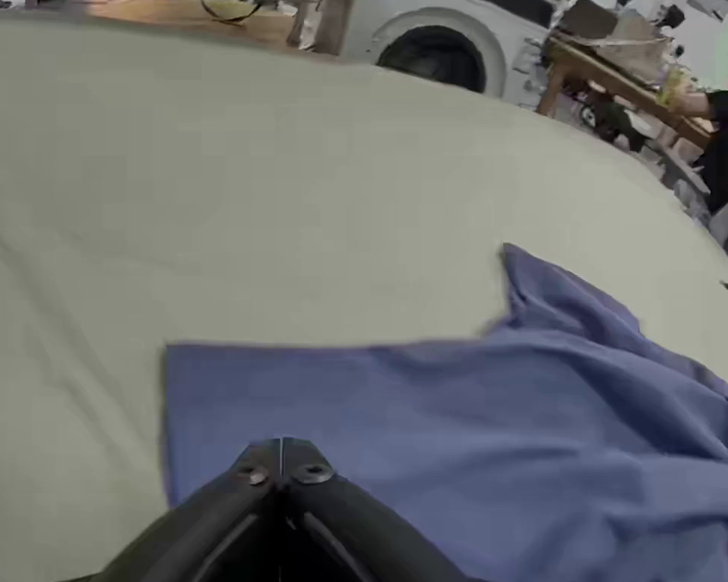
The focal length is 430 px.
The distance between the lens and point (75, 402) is 17.9 cm.
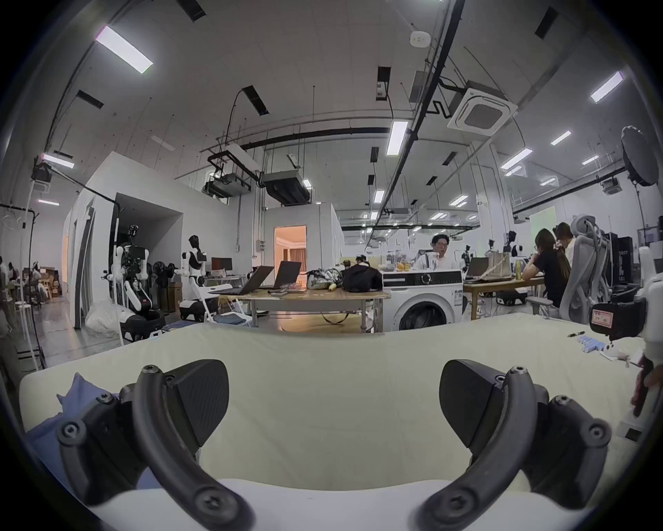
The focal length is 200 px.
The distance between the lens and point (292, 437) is 25.3 cm.
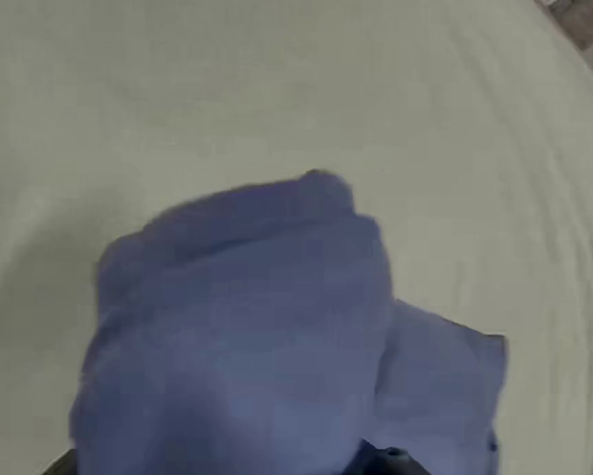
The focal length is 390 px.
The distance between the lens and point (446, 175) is 26.7 cm.
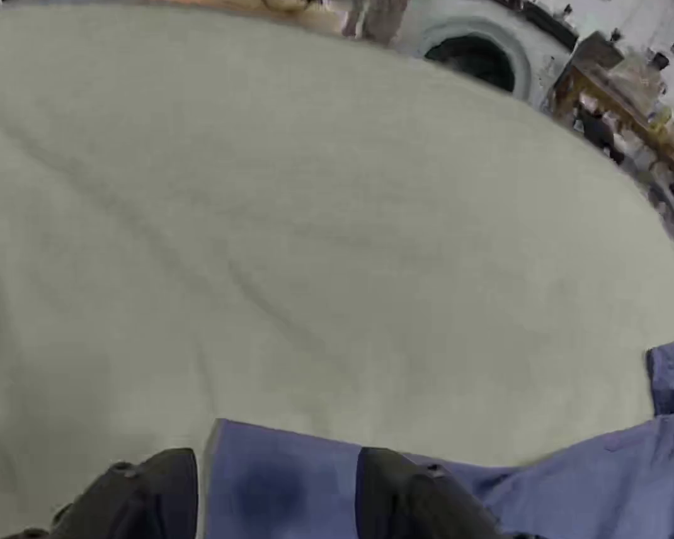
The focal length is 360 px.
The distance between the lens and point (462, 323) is 24.1 cm.
